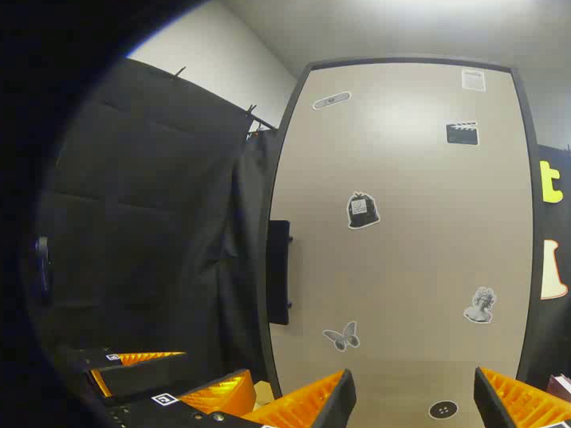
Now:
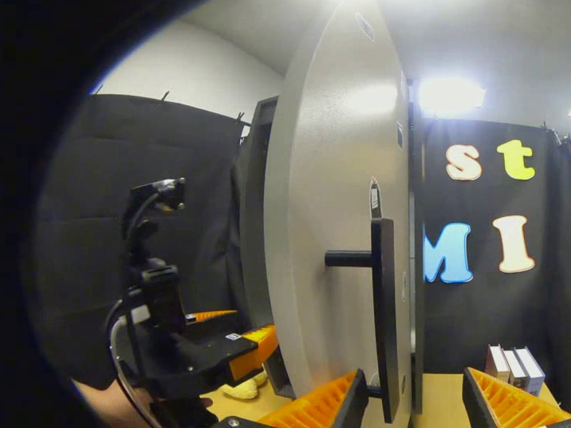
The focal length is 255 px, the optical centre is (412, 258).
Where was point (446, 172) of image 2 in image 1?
hidden
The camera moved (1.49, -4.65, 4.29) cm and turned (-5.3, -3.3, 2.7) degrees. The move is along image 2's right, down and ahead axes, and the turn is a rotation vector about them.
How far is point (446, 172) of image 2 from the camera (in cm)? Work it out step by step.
Match in image 1: hidden, so can't triangulate
Depth ≈ 116.4 cm
